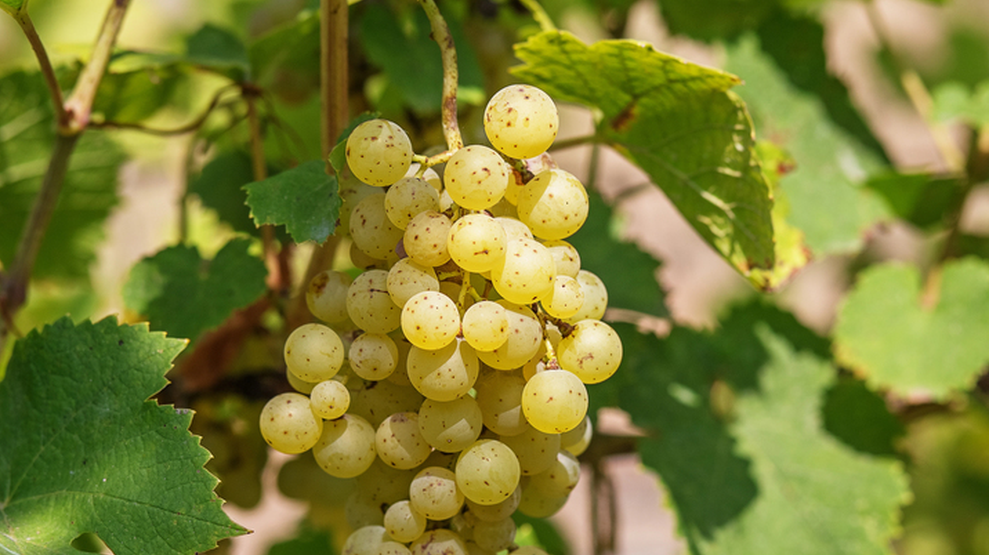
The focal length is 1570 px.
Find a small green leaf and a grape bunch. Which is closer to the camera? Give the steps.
Small green leaf: at (663, 137), depth ≈ 37.8 cm
Grape bunch: at (449, 401), depth ≈ 33.1 cm
Depths: 33.1 < 37.8
Closer: grape bunch
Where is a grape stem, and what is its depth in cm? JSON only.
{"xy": [448, 71], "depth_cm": 32.5}
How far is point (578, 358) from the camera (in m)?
0.34
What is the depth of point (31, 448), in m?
0.36
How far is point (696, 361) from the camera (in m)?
0.49
